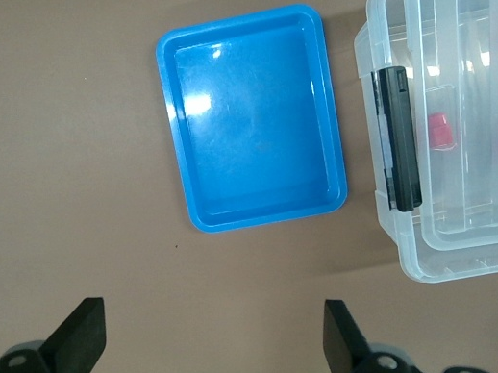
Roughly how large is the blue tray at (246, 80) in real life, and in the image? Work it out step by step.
Physical size ≈ 33.3 cm
Edges: (234, 17), (275, 221)
Apparent size = sqrt((275 - 234)^2 + (221 - 17)^2) = 208 px
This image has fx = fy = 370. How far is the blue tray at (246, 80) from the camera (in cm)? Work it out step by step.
Depth = focal length * physical size / apparent size = 370 * 33.3 / 208 = 59.2 cm
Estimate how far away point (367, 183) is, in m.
0.636
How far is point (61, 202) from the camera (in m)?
0.654
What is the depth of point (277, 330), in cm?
67.9
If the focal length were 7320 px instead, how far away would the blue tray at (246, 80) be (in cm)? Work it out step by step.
Depth = focal length * physical size / apparent size = 7320 * 33.3 / 208 = 1171.9 cm
